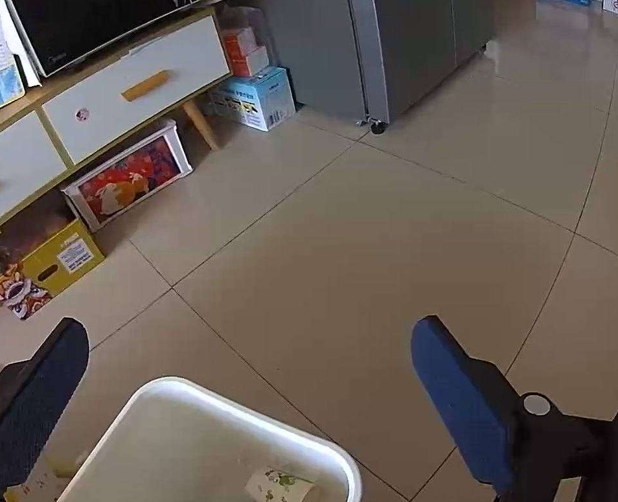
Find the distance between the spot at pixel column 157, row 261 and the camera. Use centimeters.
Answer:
Around 84.4 centimeters
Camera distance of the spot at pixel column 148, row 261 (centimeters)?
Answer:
Around 84.7 centimeters
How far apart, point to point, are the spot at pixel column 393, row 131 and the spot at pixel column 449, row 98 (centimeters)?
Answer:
Around 25.7 centimeters
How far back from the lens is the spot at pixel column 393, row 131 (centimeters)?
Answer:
Around 102.9 centimeters
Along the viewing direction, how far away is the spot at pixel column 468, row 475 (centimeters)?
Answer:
Around 47.0 centimeters
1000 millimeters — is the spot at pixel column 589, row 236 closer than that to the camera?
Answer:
Yes
